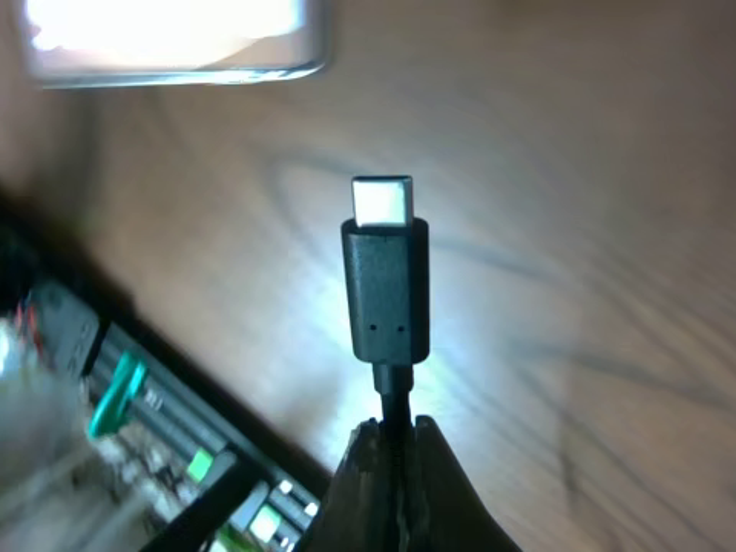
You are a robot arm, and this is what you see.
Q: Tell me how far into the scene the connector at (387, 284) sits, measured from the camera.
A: 85 mm.
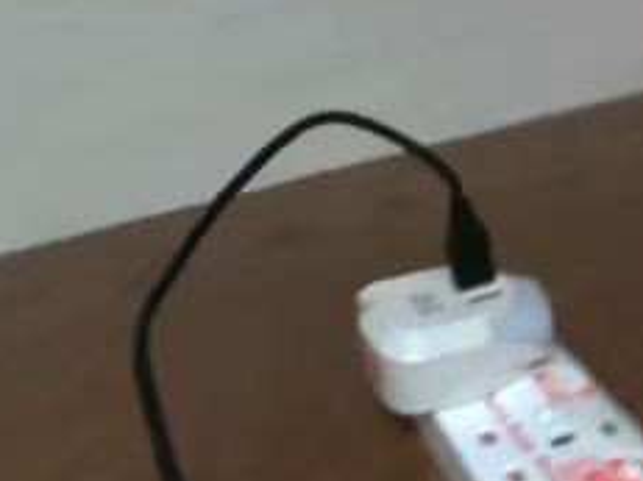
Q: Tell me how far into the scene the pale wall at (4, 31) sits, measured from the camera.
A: 545 mm.
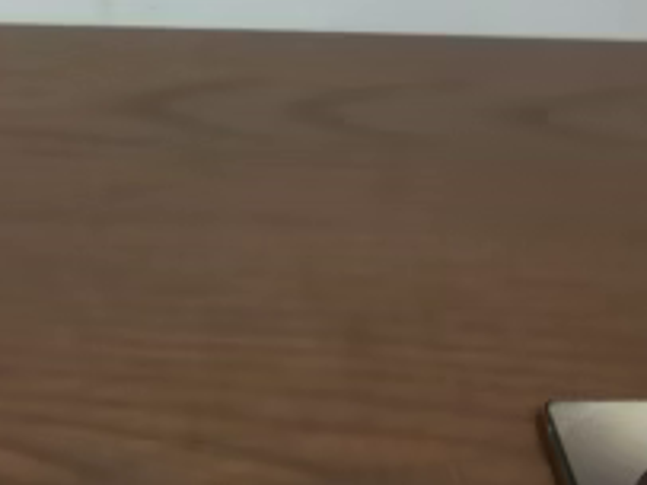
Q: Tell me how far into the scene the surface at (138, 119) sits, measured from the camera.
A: 513 mm.
